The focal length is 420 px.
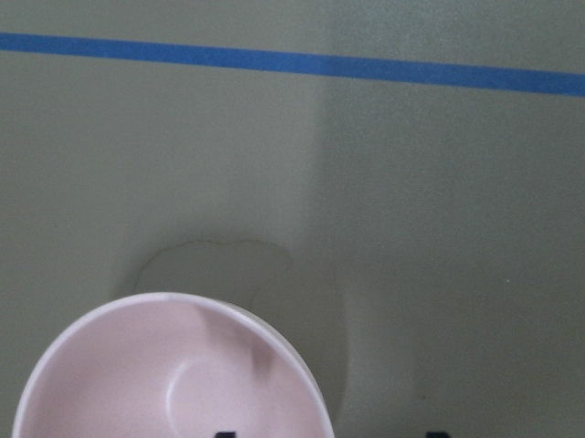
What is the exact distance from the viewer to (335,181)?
0.649ft

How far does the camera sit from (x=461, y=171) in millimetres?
189

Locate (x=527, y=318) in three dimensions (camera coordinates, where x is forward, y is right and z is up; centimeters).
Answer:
(18.1, 10.1, -4.3)

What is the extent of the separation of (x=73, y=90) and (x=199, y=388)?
0.166 metres

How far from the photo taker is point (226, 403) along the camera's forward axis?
0.195 metres

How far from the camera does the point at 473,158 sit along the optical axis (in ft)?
0.617

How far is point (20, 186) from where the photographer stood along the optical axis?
22.5 centimetres

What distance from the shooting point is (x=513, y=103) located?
0.187 meters

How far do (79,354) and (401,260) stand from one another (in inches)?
5.42

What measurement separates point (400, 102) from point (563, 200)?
0.082 meters

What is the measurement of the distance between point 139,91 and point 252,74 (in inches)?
2.37

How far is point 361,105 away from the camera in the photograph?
19.8 cm

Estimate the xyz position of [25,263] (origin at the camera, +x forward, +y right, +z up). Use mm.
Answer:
(222, -141, -24)

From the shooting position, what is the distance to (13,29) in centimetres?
23.1

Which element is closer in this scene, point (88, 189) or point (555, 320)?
point (555, 320)

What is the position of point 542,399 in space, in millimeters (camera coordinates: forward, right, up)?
(178, 106, -77)

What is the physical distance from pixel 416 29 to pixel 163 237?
0.157 meters

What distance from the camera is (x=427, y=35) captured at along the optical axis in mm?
194

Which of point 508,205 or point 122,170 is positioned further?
point 122,170

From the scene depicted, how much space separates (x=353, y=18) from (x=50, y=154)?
170 mm

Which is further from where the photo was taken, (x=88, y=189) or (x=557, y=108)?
(x=88, y=189)
